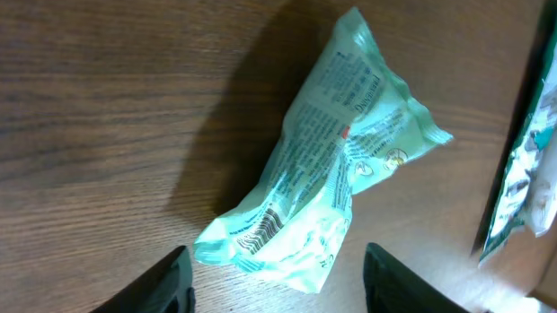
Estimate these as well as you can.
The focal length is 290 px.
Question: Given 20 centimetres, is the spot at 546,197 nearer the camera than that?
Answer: No.

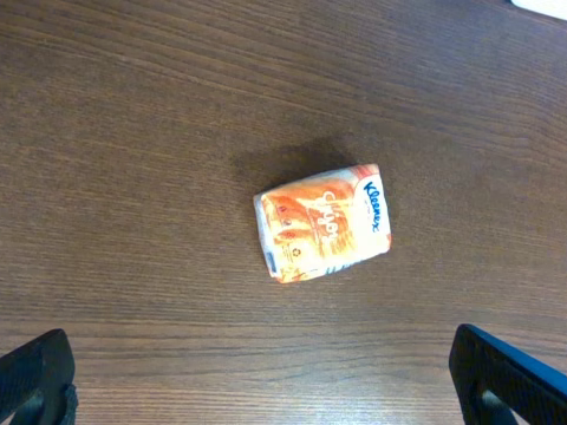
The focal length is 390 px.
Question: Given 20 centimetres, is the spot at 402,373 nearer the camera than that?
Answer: No.

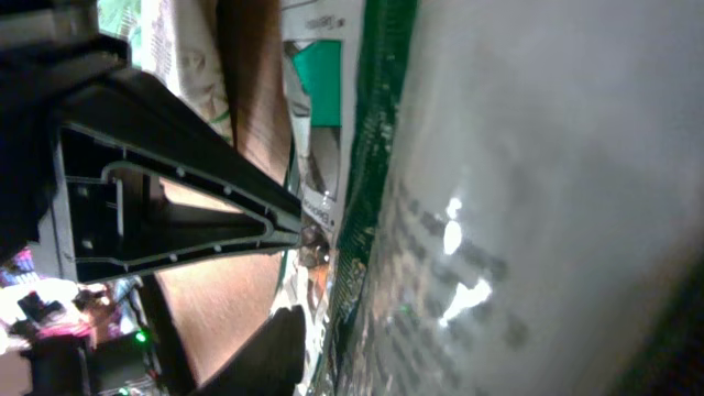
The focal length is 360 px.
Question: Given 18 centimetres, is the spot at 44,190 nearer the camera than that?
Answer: Yes.

